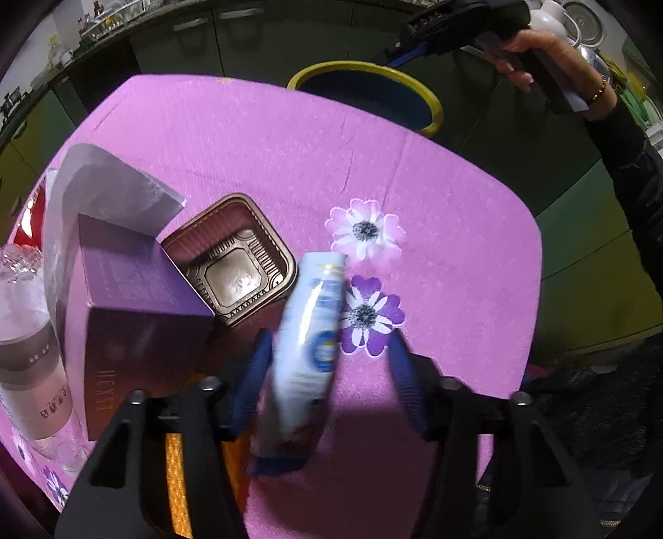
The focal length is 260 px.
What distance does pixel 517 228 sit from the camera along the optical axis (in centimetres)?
16.9

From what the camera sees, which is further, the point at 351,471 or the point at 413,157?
the point at 413,157

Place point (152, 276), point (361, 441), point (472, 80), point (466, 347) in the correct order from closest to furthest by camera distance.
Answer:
point (152, 276), point (361, 441), point (466, 347), point (472, 80)

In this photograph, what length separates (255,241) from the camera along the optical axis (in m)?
0.146

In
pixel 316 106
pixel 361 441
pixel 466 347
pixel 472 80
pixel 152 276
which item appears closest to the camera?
pixel 152 276

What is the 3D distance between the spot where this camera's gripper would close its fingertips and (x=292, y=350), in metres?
0.026

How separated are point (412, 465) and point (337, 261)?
0.414 feet

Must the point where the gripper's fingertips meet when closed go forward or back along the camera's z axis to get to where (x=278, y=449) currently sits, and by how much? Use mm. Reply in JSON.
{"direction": "back", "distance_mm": 33}

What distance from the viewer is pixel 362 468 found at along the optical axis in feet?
0.358

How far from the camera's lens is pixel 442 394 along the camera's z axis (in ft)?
0.228

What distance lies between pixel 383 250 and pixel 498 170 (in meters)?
0.878

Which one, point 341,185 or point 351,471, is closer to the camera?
point 351,471

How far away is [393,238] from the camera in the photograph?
15.4 cm

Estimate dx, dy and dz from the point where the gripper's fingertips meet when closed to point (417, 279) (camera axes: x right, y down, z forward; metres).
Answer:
(0.053, -0.031, 0.016)

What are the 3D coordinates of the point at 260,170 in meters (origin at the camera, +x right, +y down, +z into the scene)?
(-0.048, -0.071, 0.164)

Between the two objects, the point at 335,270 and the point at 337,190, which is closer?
the point at 335,270

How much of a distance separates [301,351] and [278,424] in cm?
3.7

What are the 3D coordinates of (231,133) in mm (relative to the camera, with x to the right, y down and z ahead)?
(-80, -114, 175)

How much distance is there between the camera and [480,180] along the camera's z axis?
0.181m

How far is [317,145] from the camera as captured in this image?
0.175 metres

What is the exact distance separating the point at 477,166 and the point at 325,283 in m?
0.895

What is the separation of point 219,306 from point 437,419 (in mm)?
121

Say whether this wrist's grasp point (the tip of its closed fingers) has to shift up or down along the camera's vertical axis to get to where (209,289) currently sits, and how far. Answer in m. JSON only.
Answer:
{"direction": "up", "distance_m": 0.025}

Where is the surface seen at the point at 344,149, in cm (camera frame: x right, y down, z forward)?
(1.1, -9.3, 17.6)

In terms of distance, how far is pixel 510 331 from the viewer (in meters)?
0.140

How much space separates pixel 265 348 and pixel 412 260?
10.0cm

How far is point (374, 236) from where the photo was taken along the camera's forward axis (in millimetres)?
153
